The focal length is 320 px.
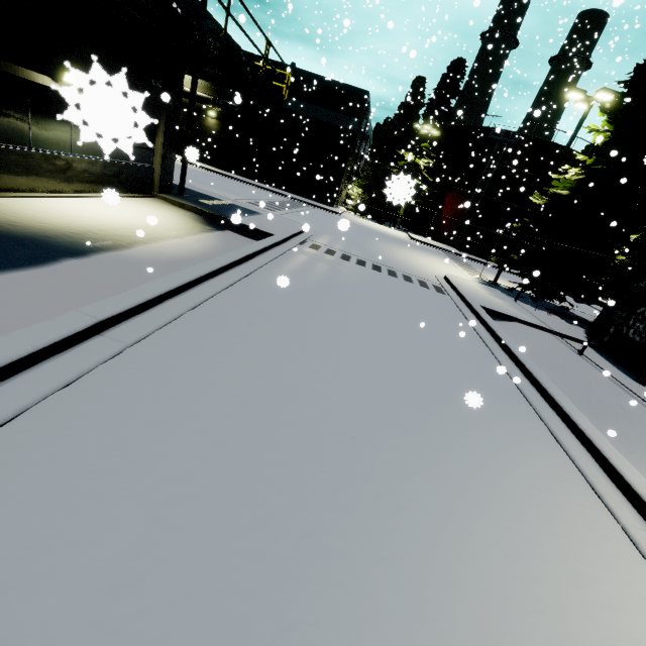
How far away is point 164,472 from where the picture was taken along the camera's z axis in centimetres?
280

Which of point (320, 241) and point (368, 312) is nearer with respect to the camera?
point (368, 312)

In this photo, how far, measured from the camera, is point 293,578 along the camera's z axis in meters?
2.38

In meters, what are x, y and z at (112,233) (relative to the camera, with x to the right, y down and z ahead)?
(-4.94, -2.09, 7.57)

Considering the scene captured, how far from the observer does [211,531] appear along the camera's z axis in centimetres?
251

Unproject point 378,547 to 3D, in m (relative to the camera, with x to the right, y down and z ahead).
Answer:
(0.47, 1.94, 2.79)

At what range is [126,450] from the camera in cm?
289

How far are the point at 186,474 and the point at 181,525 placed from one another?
437mm

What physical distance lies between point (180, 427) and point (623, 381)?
38.8 ft

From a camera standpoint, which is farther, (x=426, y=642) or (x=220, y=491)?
(x=220, y=491)

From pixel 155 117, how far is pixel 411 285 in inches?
439

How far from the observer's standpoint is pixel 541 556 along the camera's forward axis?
322 centimetres

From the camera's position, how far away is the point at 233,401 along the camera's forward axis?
386 centimetres

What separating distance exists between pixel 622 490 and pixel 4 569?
6625mm

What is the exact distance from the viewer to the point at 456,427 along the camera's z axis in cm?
481

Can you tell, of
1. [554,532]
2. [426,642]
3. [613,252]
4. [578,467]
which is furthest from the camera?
[613,252]

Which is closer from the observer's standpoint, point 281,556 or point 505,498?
point 281,556

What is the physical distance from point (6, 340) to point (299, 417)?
3.12 meters

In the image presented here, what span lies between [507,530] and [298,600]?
7.81ft

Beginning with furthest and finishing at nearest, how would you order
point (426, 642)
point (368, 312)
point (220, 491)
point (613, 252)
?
point (613, 252) → point (368, 312) → point (220, 491) → point (426, 642)

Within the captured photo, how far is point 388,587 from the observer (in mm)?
2518

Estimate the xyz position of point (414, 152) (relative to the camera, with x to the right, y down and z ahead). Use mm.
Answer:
(9951, -18528, 35188)

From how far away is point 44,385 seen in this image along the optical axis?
3.16m
